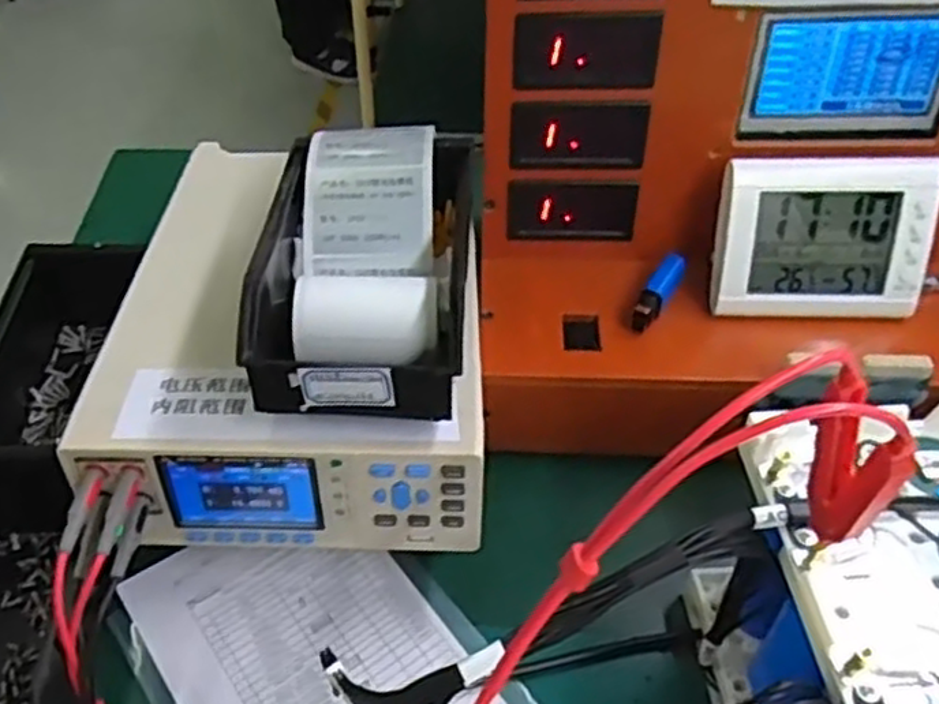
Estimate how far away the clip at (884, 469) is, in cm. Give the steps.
Edges: (847, 367), (828, 542)
Physical size ≈ 6.0 cm
Size in pixels = √((847 - 828)² + (542 - 367)²) = 176 px
Focal length ≈ 860 px
Distance = focal length × physical size / size in pixels = 860 × 6.0 / 176 = 29.3 cm
